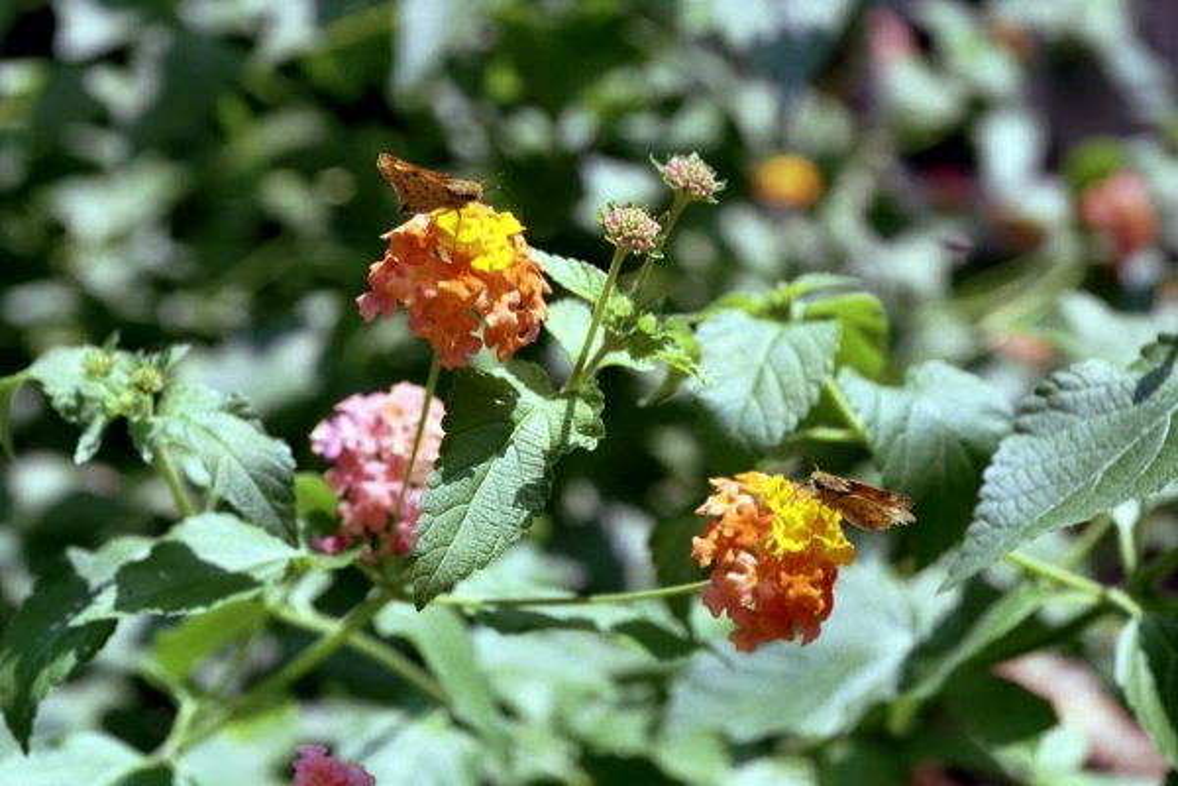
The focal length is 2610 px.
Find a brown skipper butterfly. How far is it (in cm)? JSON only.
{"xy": [862, 502], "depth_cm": 40.6}
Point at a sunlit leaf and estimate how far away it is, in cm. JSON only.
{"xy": [495, 468], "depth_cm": 40.5}
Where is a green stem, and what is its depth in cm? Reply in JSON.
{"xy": [576, 598], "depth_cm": 45.5}
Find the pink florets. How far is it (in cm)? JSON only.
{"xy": [377, 466], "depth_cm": 45.1}
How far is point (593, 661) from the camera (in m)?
0.615
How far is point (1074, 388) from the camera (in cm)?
45.7
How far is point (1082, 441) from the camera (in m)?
0.446
